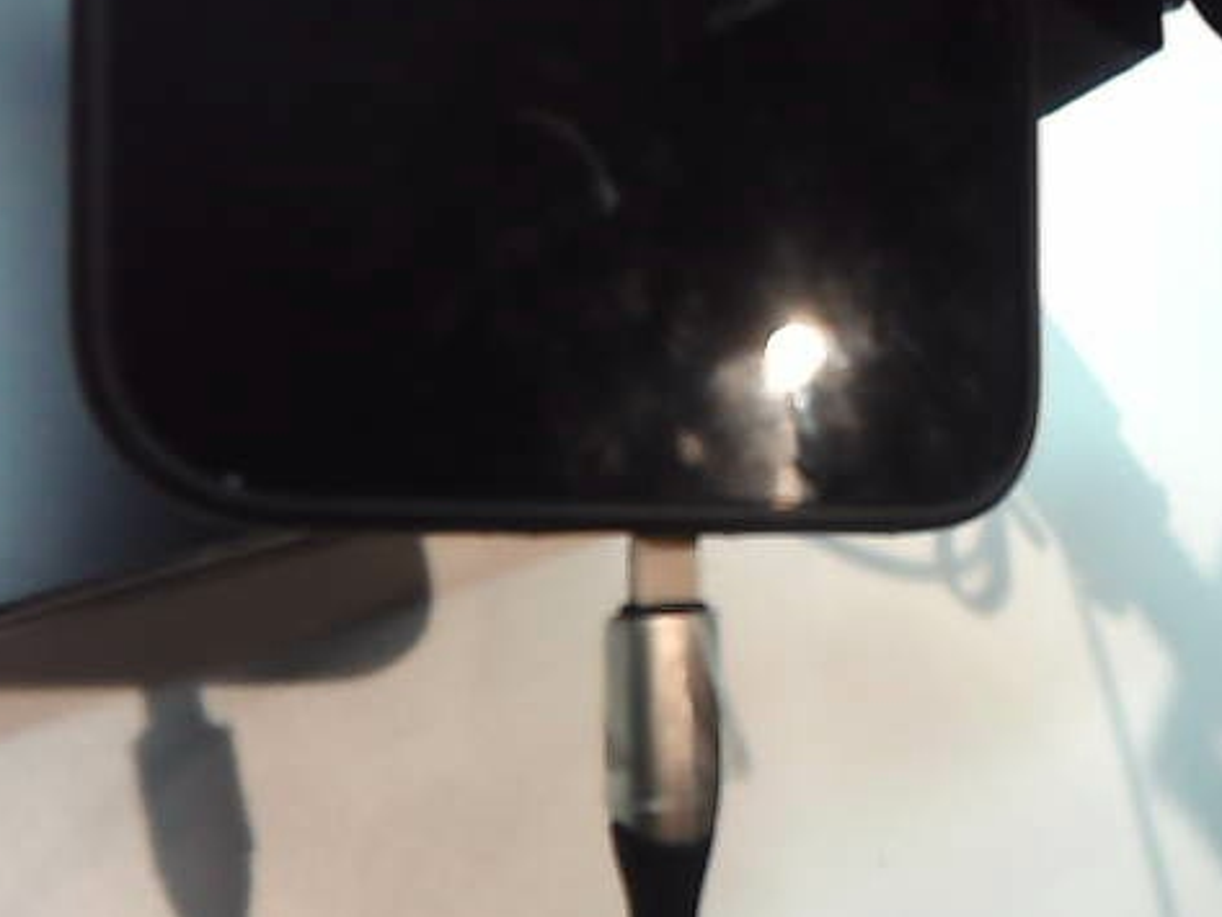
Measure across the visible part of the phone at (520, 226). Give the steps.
Real size ≈ 8.0 cm
Opposite edges: (71, 226), (1037, 226)
Size in the image = 1037 - 71 = 966 px
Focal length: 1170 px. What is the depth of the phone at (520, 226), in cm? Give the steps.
Distance from the camera = focal length · real size / size in the image = 1170 · 8.0 / 966 = 9.7 cm
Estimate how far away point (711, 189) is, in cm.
9.9
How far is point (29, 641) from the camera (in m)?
0.133
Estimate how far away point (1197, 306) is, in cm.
38.2
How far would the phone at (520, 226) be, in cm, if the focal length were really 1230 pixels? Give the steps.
Distance from the camera = focal length · real size / size in the image = 1230 · 8.0 / 966 = 10.2 cm
